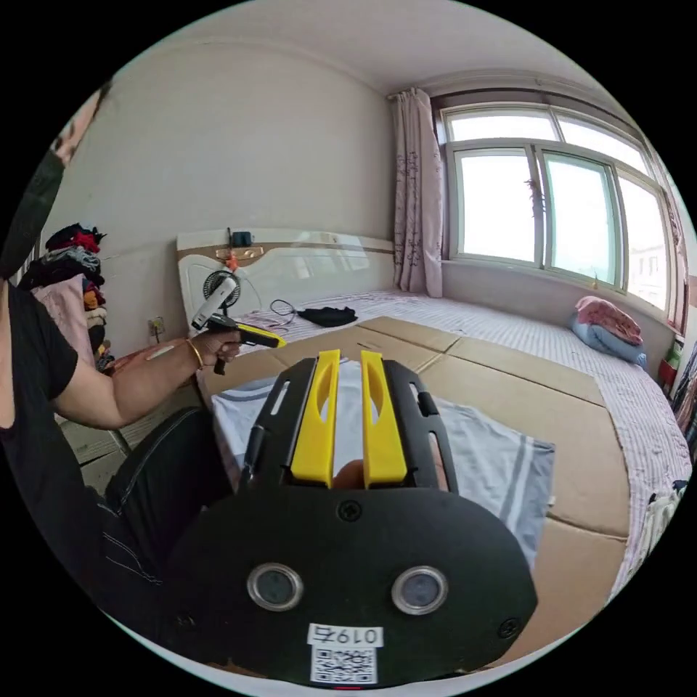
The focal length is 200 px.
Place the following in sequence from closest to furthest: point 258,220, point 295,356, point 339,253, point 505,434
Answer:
point 505,434 < point 295,356 < point 258,220 < point 339,253

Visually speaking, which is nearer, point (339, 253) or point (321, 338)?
point (321, 338)

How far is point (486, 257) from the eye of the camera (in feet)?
8.802

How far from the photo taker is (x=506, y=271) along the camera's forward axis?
90.99 inches

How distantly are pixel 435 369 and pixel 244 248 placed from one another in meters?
2.072

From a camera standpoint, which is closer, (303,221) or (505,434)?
(505,434)

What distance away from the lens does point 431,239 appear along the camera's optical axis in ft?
9.052

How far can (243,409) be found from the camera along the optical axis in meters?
0.753

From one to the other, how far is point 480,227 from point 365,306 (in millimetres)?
2565

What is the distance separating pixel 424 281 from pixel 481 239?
1283mm

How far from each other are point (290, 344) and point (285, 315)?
73.2 cm

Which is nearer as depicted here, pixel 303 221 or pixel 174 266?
pixel 174 266

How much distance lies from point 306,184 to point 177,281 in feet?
6.253

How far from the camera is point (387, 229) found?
10.143 feet

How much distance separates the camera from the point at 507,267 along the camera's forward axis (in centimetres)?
227.6

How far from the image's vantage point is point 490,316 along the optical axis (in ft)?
7.089

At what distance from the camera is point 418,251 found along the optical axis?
2995 mm

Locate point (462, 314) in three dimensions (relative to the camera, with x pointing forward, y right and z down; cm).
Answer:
(218.0, 134.8, -50.4)

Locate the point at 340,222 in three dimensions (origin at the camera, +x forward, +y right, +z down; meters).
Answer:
(2.481, -0.108, -1.859)

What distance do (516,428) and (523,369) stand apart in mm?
606

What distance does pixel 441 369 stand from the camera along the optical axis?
1.035 m

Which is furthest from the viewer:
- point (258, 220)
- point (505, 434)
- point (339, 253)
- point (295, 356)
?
point (339, 253)

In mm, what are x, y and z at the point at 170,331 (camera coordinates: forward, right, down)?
(1532, -1722, -252)
